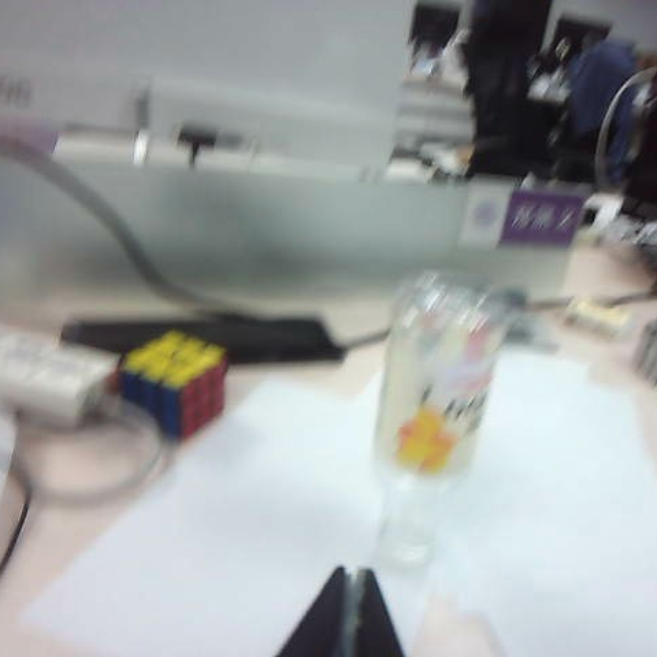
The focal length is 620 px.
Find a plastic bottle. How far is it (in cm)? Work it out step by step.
Location: (437, 409)
Endpoints: (378, 412), (476, 440)
Size in the image = √((476 − 378)² + (440 − 412)²) = 102 px
Actual size ≈ 5.9 cm
Distance = focal length × actual size ÷ size in the image = 620 × 5.9 ÷ 102 = 35.9 cm
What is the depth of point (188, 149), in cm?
76.5
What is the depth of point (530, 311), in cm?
85.3
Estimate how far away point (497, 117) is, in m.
2.15
